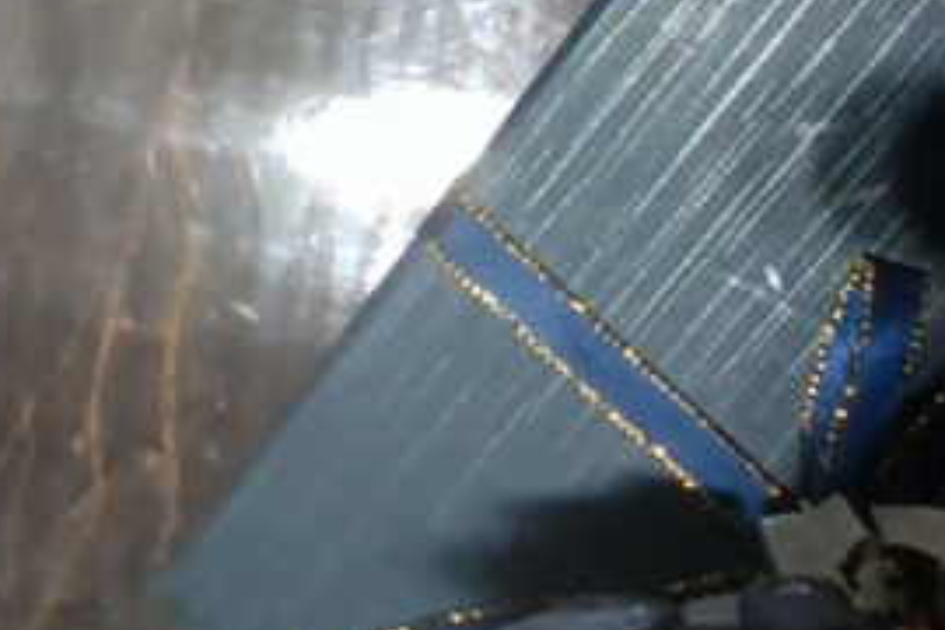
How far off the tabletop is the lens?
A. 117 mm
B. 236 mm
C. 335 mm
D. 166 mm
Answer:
C
